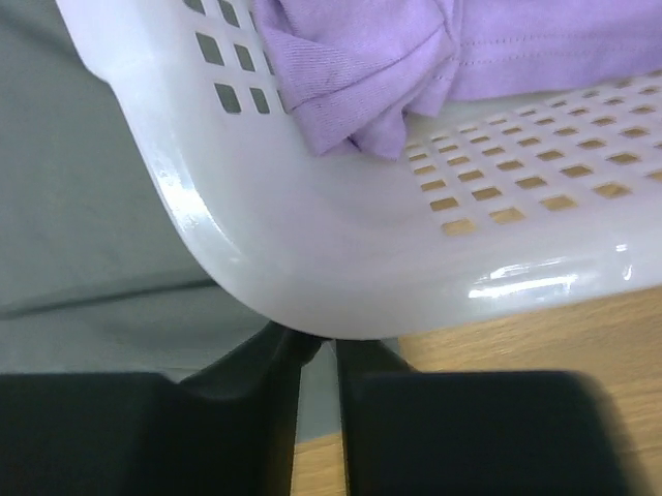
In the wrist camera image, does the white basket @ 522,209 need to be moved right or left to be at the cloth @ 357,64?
Left.
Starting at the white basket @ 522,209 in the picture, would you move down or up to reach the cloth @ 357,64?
Up.
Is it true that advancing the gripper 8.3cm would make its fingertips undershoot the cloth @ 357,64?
No.
